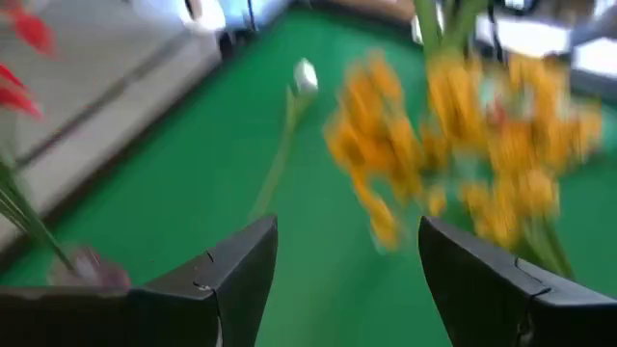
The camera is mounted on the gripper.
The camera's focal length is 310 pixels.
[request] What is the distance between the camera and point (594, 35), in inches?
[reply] 22.0 in.
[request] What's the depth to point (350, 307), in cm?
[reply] 36.3 cm.
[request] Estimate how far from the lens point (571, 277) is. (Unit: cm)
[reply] 38.2 cm.
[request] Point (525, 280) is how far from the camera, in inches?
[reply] 2.4 in.
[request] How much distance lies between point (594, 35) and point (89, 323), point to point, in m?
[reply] 0.796 m.
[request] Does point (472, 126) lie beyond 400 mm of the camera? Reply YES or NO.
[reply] NO.
